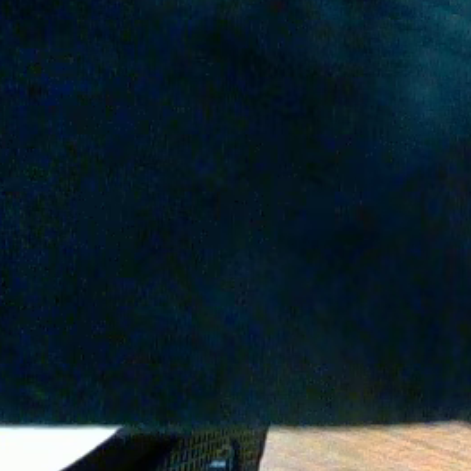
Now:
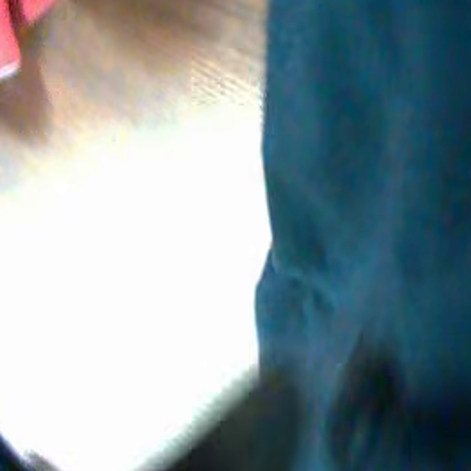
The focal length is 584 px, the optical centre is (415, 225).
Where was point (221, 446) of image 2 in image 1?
on the gripper
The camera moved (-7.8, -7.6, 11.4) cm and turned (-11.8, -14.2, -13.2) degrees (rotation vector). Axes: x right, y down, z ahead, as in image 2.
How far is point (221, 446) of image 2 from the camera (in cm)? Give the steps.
Same point in image 1: it moves with the camera, so can't triangulate
Depth by eye ≈ 6.5 cm
